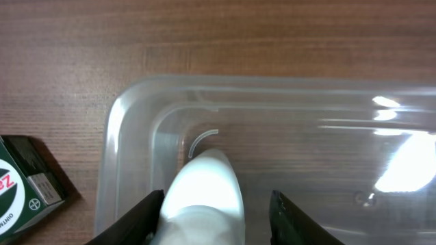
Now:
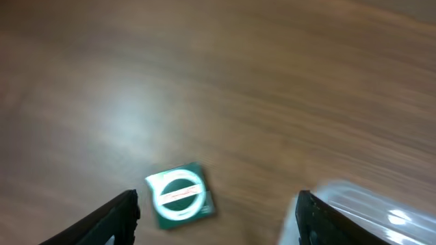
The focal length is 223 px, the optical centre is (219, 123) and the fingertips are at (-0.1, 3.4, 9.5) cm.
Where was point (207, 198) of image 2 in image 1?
[32, 188]
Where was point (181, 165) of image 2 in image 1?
out of view
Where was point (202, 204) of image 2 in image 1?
[26, 199]
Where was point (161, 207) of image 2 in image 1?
out of view
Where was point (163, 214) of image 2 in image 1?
out of view
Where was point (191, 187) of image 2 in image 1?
[4, 176]
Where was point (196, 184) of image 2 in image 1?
[9, 171]
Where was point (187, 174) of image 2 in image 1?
out of view
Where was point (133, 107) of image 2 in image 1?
out of view
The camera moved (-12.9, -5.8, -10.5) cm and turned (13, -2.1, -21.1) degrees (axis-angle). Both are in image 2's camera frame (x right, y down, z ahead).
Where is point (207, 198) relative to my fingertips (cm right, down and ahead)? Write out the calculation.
Match in image 1: (32, 188)
Lens distortion: small
Corrected for the turn = (32, 188) rotated by (-13, 2.1, 21.1) degrees = (15, 168)
Shift in x = 15 − 207 = -192 px
Pixels from centre = 15 − 219 = -204 px
Depth = (focal length × move right − pixels from centre × move ahead) ÷ shift = (223 × (-12.9) − (-204) × (-10.5)) ÷ (-192) = (-2876.7 − 2142) ÷ (-192) = -5018.7 ÷ (-192) = 26.1 cm
Right of the camera = (x − centre x) × depth ÷ focal length = (207 − 219) × 26.1 ÷ 223 = -1.4 cm
Down from the camera = (y − centre y) × depth ÷ focal length = (198 − 123) × 26.1 ÷ 223 = 8.8 cm
Offset = (right, down, depth) − fingertips = (-1.4, 8.8, 26.1) − (-0.1, 3.4, 9.5) = (-1.3, 5.4, 16.6) cm
Between the fingers? no
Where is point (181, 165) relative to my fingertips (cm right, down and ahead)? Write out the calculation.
Match in image 1: out of view, so can't triangulate
Depth by eye ≈ 26.9 cm
Right of the camera ≈ -4.7 cm
Down from the camera ≈ 5.2 cm
Offset = (right, down, depth) − fingertips = (-4.7, 5.2, 26.9) − (-0.1, 3.4, 9.5) = (-4.6, 1.8, 17.4) cm
Between the fingers? no
